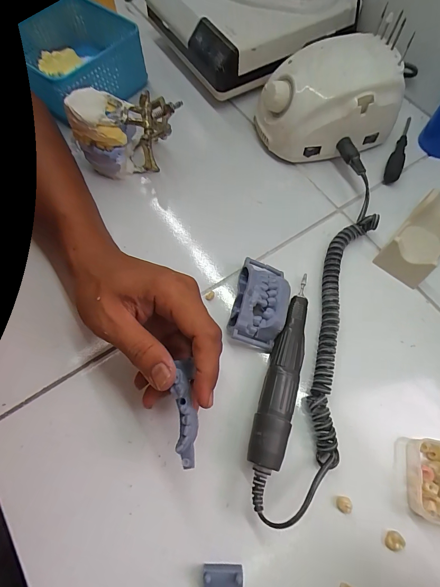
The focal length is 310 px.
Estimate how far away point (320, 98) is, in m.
0.31
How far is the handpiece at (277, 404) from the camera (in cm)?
26.4
